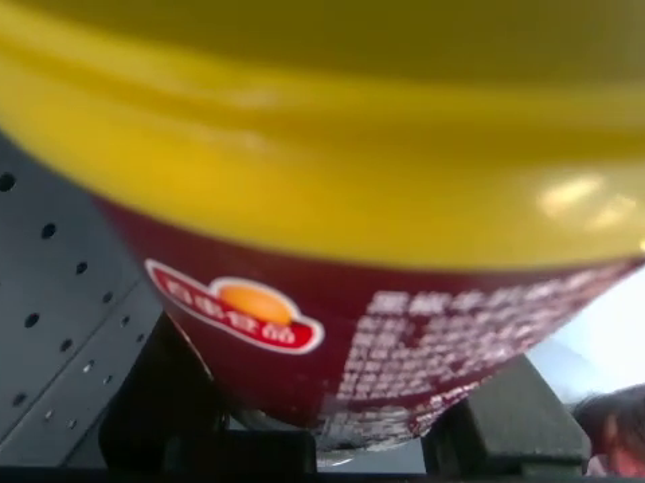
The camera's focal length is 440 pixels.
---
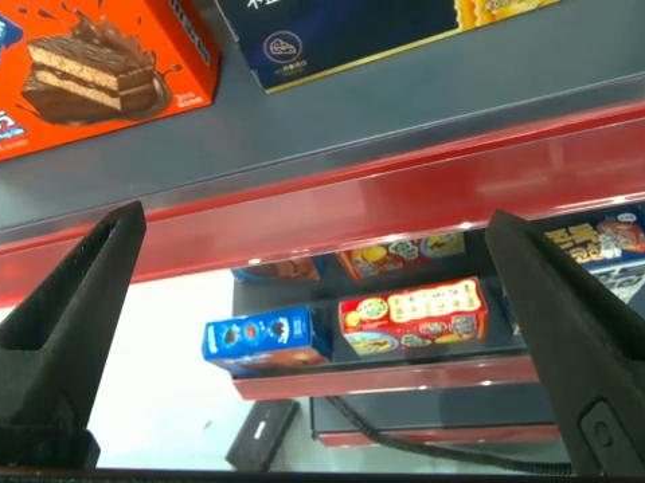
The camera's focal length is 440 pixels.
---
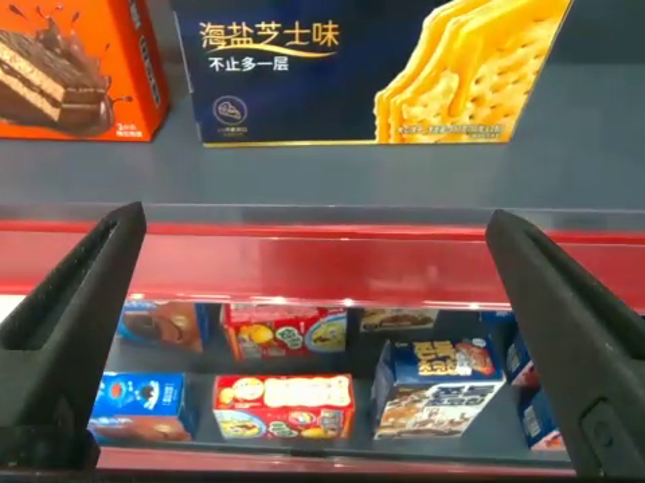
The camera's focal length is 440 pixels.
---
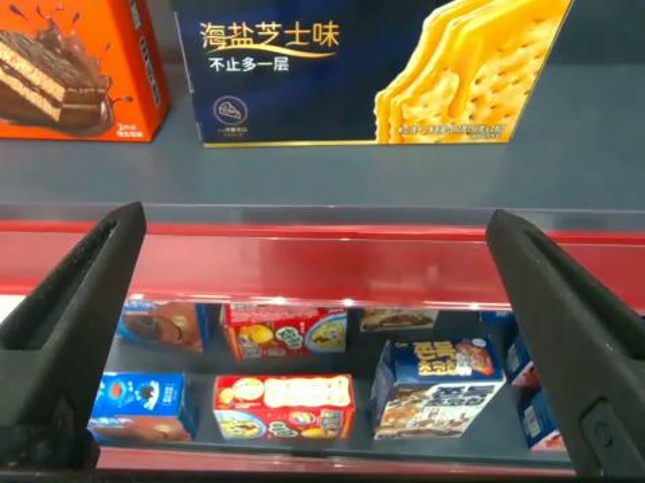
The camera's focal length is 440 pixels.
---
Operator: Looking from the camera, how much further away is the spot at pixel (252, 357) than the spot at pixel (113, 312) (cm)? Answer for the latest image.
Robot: Roughly 46.4 cm farther from the camera.
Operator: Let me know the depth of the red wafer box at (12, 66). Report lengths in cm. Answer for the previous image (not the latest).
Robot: Approximately 19.2 cm.
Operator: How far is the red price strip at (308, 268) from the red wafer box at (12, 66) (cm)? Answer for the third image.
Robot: About 16.9 cm.
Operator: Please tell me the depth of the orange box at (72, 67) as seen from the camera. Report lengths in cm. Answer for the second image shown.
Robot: I'd estimate 19.4 cm.
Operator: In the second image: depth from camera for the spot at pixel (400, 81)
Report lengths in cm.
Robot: 20.1 cm from the camera.
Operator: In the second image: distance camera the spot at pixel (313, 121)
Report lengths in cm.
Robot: Roughly 20.2 cm.
